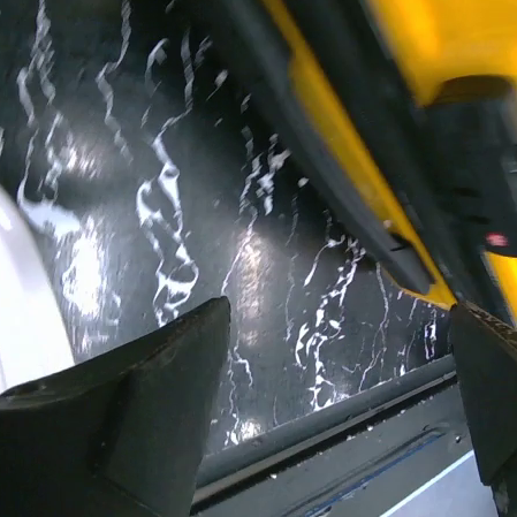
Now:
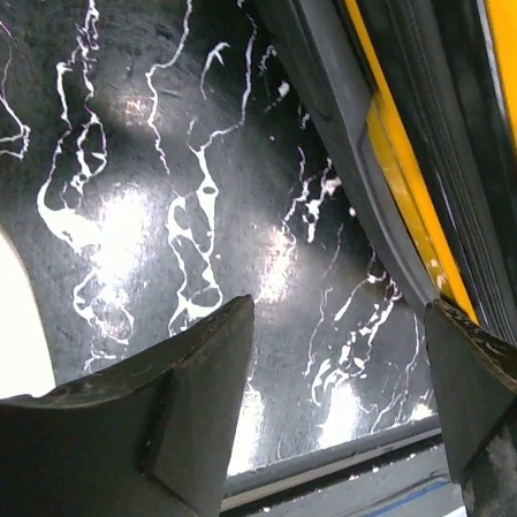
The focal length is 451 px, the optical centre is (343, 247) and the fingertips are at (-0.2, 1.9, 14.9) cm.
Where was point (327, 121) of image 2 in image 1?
[259, 82]
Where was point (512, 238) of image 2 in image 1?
[419, 146]
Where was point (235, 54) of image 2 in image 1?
[173, 47]
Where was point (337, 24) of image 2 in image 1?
out of view
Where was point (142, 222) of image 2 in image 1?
[114, 209]
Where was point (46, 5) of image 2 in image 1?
[1, 20]
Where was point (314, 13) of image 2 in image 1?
out of view
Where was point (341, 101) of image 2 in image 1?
[266, 61]
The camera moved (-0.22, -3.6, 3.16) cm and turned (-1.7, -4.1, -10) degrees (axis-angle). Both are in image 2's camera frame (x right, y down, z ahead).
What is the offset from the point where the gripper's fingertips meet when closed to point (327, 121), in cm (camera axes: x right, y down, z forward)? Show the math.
In image 1: (259, 82)
Lens distortion: small
With the camera's turn undone = (259, 82) rotated by (1.7, 4.1, 10) degrees = (322, 59)
Parallax in y = 59 - 121 = -62 px
Pixels from centre = 59 - 247 = -188 px
Depth = (focal length * move down - pixels from centre * move ahead) / parallax = (451 * (-3.6) - (-188) * 3.16) / (-62) = (-1623.6 - (-594.08)) / (-62) = -1029.52 / (-62) = 16.6 cm
Right of the camera = (x - centre x) * depth / focal length = (327 - 343) * 16.6 / 451 = -0.6 cm
Down from the camera = (y - centre y) * depth / focal length = (121 - 247) * 16.6 / 451 = -4.6 cm
From the fingertips = (right, down, depth) - fingertips = (-0.6, -4.6, 16.6) - (-0.2, 1.9, 14.9) = (-0.4, -6.5, 1.7) cm
If I closed now, would that point be between the fingertips? no
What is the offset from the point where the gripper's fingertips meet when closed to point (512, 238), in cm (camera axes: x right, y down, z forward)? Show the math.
In image 1: (419, 146)
Lens distortion: small
With the camera's turn undone = (419, 146) rotated by (1.7, 4.1, 10) degrees = (471, 148)
Parallax in y = 148 - 238 = -90 px
Pixels from centre = 148 - 247 = -99 px
Depth = (focal length * move down - pixels from centre * move ahead) / parallax = (451 * (-3.6) - (-99) * 3.16) / (-90) = (-1623.6 - (-312.84)) / (-90) = -1310.76 / (-90) = 14.6 cm
Right of the camera = (x - centre x) * depth / focal length = (512 - 343) * 14.6 / 451 = 5.5 cm
Down from the camera = (y - centre y) * depth / focal length = (238 - 247) * 14.6 / 451 = -0.3 cm
From the fingertips = (right, down, depth) - fingertips = (5.5, -0.3, 14.6) - (-0.2, 1.9, 14.9) = (5.7, -2.2, -0.3) cm
If I closed now, would that point be between the fingertips? no
